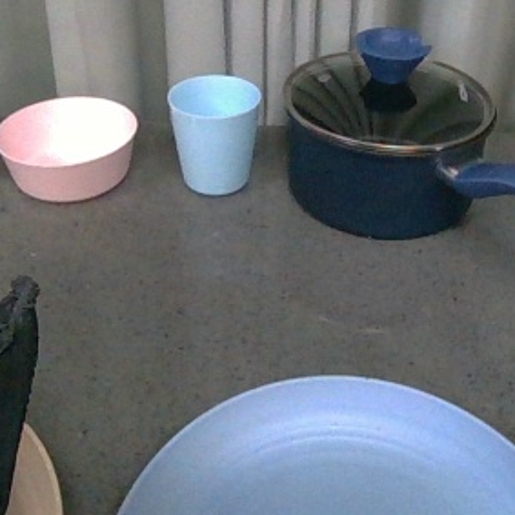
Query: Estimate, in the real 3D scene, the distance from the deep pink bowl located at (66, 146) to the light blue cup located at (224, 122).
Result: roughly 6.8 inches
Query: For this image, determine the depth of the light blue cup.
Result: roughly 22.2 inches
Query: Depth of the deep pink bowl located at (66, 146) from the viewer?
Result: roughly 25.6 inches
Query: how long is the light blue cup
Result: roughly 4.2 inches
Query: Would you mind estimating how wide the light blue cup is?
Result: roughly 2.5 inches
